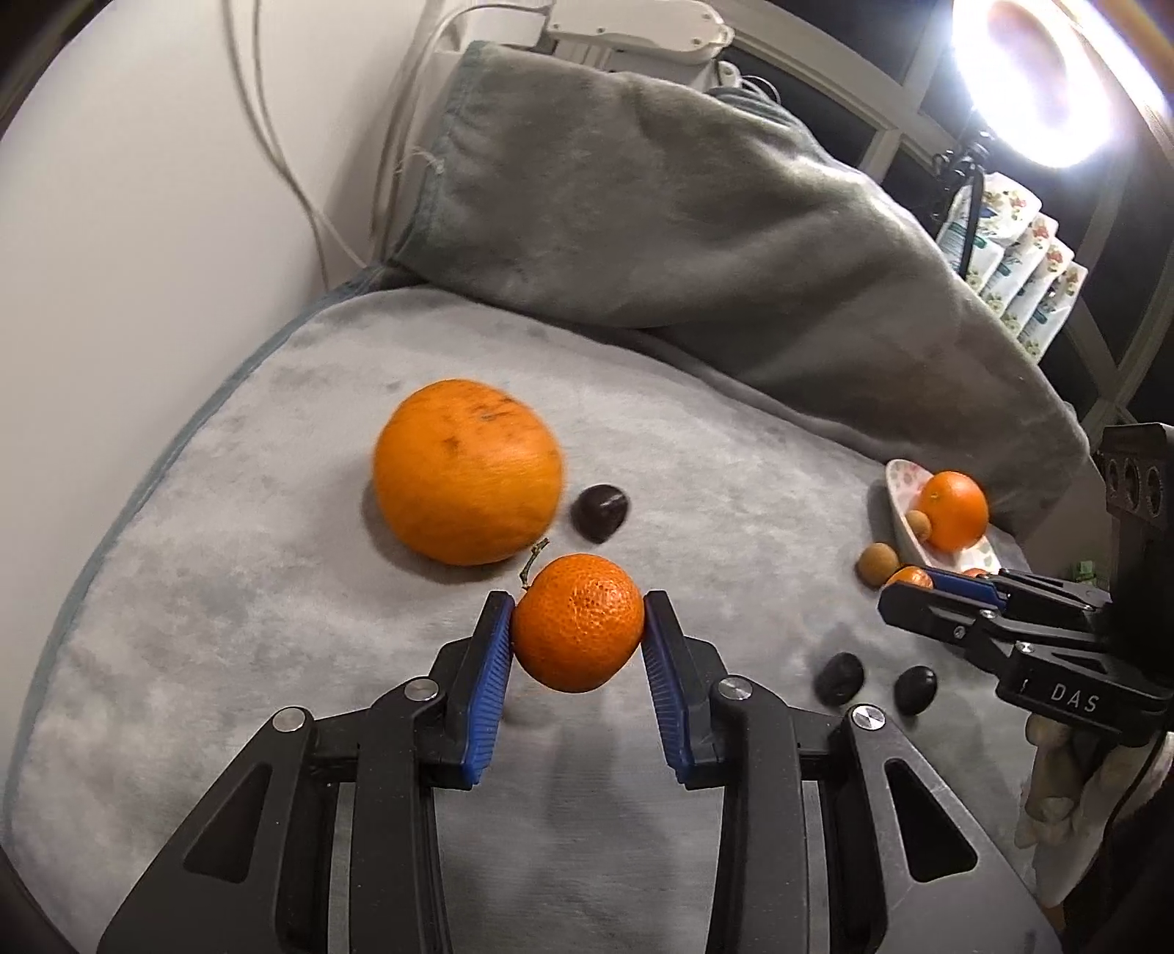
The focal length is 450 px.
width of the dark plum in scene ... 1.1 inches.
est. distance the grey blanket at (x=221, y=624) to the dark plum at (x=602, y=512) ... 6.2 inches.
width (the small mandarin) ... 1.2 inches.
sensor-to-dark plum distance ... 7.5 inches.
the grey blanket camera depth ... 4.4 inches.
